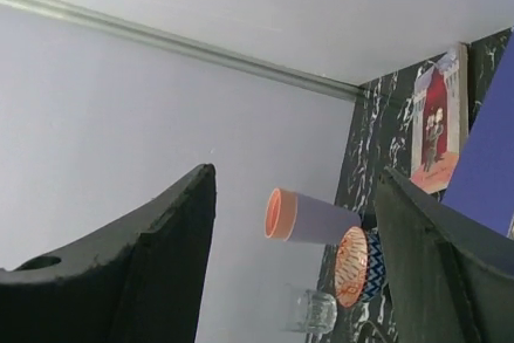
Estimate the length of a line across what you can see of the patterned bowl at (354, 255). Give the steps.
Actual size ≈ 10.2 cm
Edge pixels: (360, 228), (360, 301)
Size in pixels = 301 − 228 = 73 px
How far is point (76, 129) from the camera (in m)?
0.878
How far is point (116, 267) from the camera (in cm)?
6.9
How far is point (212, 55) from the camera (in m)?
0.940
